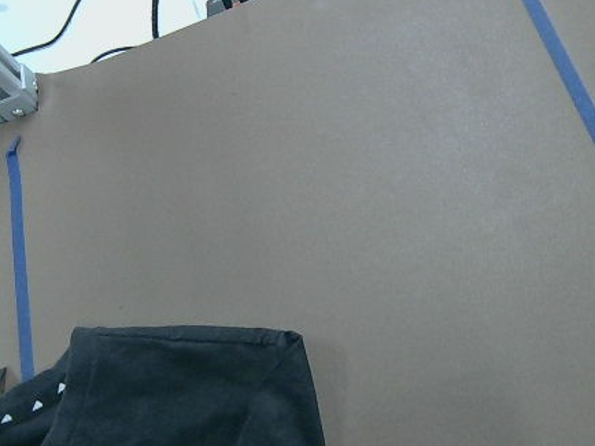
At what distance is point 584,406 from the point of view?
0.33 meters

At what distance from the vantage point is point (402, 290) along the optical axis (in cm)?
38.4

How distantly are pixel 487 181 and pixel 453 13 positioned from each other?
134mm

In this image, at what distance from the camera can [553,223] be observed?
14.88 inches

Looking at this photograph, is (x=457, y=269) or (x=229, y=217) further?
(x=229, y=217)

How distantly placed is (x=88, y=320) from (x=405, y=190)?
0.760 feet

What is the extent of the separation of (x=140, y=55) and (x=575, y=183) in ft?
1.10

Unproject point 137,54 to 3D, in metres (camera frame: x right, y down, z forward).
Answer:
(-0.128, -0.134, 0.513)

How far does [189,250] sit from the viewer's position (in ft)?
1.42

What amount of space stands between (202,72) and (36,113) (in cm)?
14.2

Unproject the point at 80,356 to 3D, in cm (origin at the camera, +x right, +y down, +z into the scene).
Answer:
(-14.0, 8.6, 40.2)

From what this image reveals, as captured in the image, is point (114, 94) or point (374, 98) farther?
point (114, 94)

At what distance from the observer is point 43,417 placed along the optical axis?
399 mm

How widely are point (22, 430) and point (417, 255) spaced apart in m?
0.27

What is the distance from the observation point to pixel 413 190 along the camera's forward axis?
40.9cm

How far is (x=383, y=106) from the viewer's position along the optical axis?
1.442 feet

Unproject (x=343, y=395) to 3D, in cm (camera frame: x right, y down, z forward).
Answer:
(2.7, 10.2, 36.9)

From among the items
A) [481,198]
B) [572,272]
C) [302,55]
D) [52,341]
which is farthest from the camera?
[302,55]

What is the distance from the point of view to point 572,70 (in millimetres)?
415

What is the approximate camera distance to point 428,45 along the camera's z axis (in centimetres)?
45.0

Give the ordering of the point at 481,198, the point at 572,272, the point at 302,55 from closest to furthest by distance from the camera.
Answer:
the point at 572,272 → the point at 481,198 → the point at 302,55

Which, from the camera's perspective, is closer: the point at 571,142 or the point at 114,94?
the point at 571,142

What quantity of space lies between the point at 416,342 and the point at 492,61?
198mm
